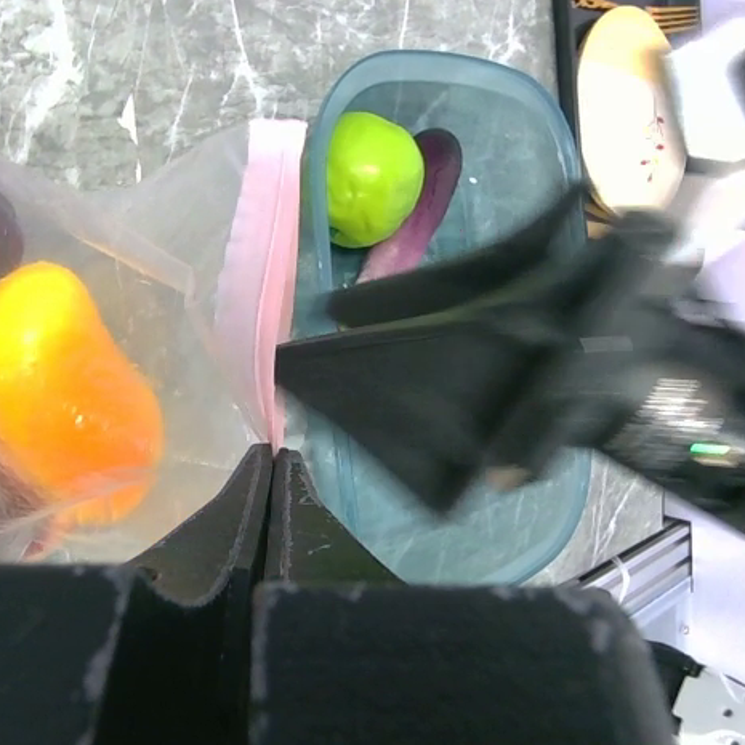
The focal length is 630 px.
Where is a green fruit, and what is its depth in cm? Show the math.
Location: (375, 162)
Edge pixels: (375, 116), (375, 242)
Span in the image = 242 − 116 = 126 px
Physical span ≈ 7.4 cm
Depth = focal length × physical span ÷ span in the image = 630 × 7.4 ÷ 126 = 37.0 cm
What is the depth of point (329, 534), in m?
0.092
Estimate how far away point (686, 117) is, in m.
0.177
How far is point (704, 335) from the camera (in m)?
0.191
